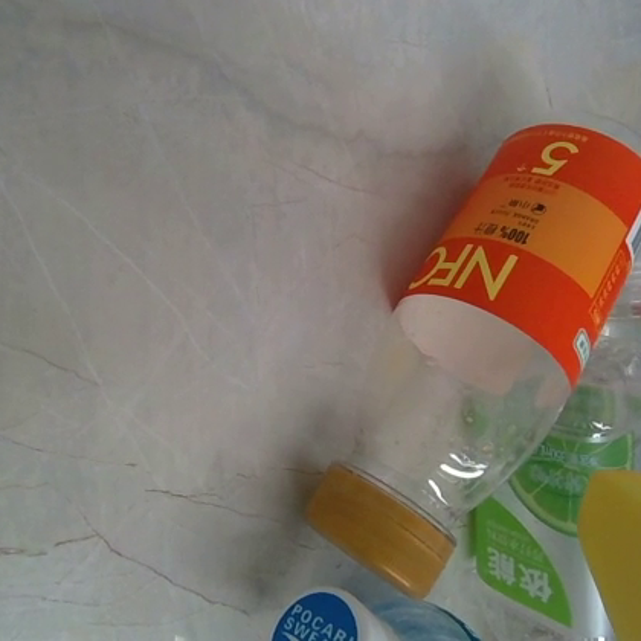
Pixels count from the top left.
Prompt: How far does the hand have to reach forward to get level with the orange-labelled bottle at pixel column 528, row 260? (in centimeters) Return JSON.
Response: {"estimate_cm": 8.8}

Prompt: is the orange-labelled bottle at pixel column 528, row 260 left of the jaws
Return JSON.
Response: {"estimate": false}

